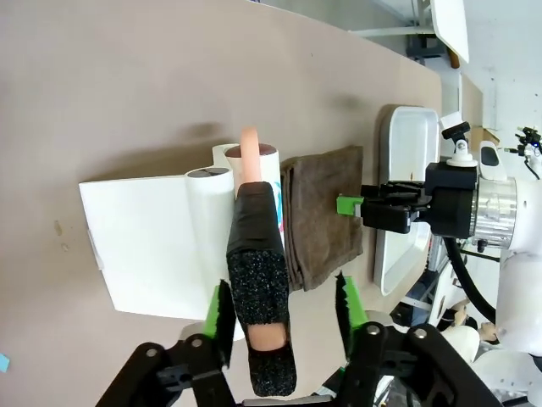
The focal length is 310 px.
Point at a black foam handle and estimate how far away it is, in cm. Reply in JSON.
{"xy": [255, 228], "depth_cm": 11.4}
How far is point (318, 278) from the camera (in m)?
0.392
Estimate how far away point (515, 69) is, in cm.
220.3
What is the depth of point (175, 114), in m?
0.221
